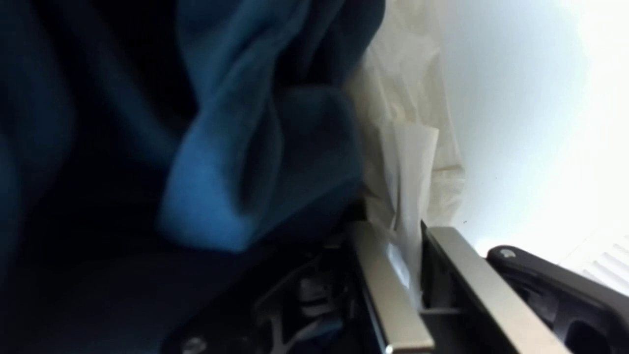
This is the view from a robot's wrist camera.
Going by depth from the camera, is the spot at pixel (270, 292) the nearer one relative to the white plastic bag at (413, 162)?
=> Yes
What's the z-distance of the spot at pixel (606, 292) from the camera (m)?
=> It's about 0.088 metres away.
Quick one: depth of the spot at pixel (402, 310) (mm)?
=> The spot at pixel (402, 310) sits about 81 millimetres away.
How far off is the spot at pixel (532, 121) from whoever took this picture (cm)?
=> The spot at pixel (532, 121) sits about 16.1 centimetres away.
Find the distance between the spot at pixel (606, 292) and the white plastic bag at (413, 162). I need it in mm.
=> Around 60 millimetres, point to point.
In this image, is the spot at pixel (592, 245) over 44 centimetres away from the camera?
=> No
